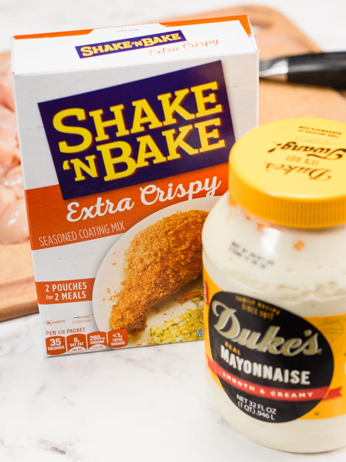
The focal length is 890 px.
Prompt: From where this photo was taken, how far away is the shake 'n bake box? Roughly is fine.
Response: Around 47cm

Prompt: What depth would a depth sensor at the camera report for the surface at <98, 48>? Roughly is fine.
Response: Around 46cm

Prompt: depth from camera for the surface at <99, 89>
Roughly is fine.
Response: Around 45cm

